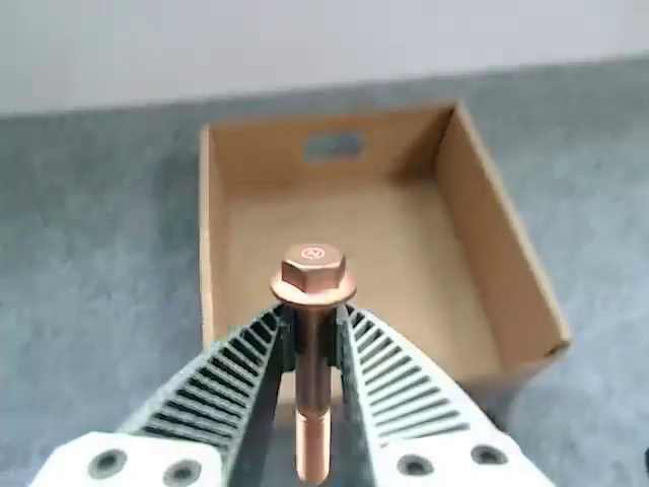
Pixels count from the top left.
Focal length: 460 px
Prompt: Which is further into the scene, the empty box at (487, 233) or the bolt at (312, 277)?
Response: the empty box

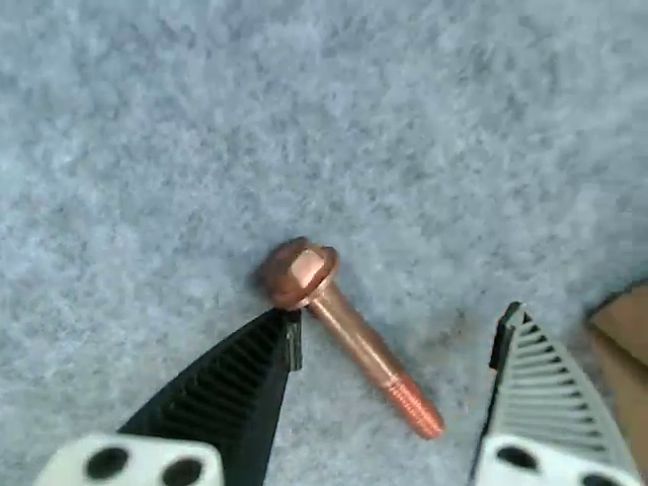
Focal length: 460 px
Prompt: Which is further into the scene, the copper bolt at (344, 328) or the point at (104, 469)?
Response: the copper bolt at (344, 328)

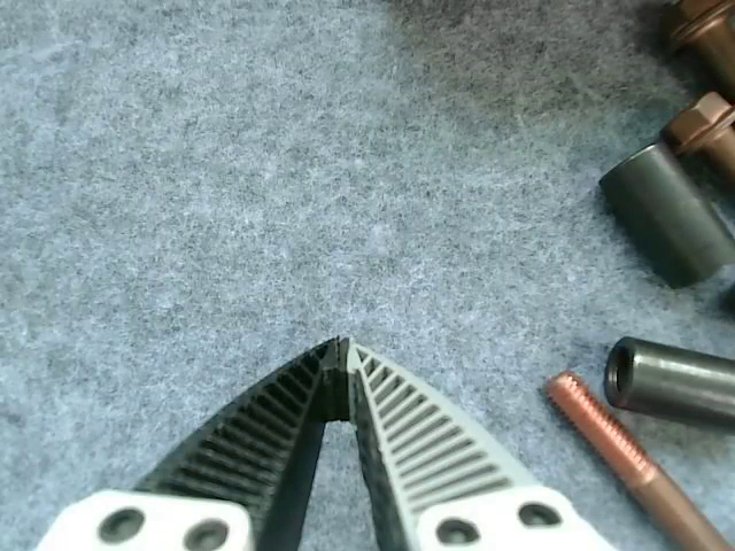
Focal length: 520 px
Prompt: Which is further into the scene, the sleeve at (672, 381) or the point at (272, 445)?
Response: the sleeve at (672, 381)

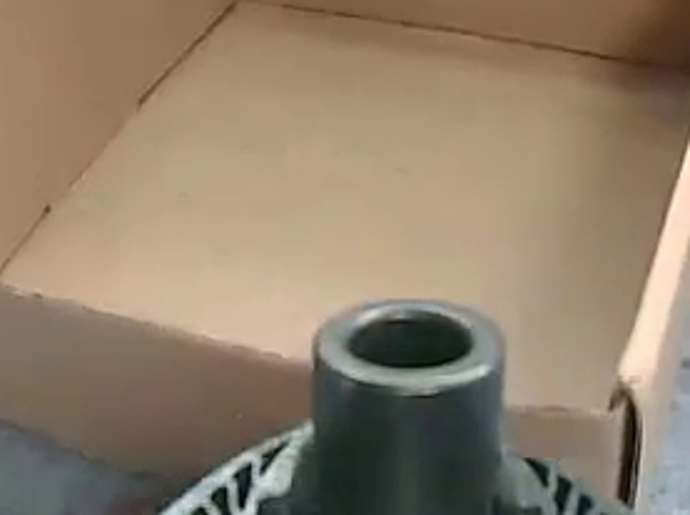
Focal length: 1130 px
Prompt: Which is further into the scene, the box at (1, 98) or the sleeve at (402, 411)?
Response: the box

